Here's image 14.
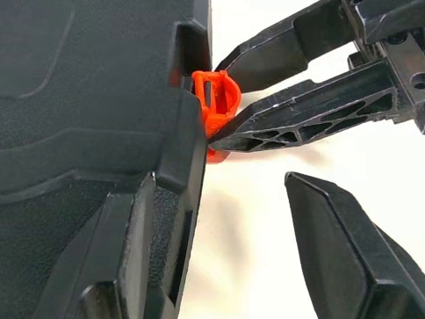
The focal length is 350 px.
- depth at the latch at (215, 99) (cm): 14.9
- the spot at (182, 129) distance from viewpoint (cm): 11.6
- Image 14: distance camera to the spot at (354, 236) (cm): 6.9
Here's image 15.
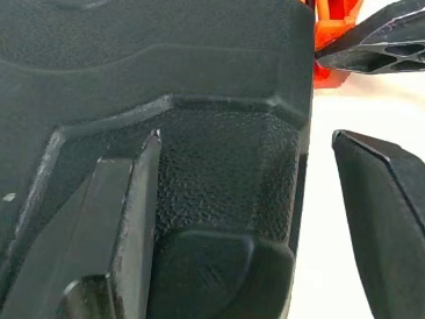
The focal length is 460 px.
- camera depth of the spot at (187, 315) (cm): 9.2
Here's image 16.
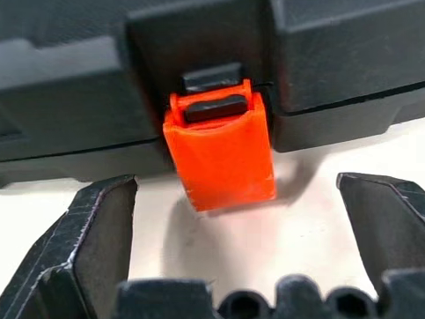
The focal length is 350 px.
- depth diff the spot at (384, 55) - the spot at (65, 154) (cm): -2.3
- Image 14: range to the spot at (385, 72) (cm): 12.0
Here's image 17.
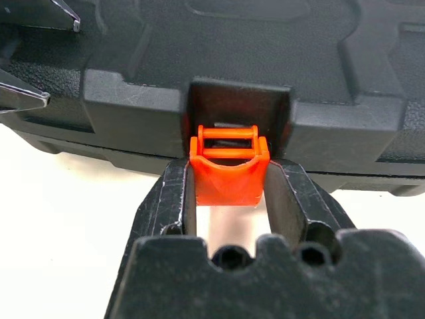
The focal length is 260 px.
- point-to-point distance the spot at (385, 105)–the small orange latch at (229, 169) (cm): 5.7
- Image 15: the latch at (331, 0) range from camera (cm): 15.2
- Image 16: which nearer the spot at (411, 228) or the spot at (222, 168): spot at (411, 228)
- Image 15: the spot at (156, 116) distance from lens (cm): 11.1
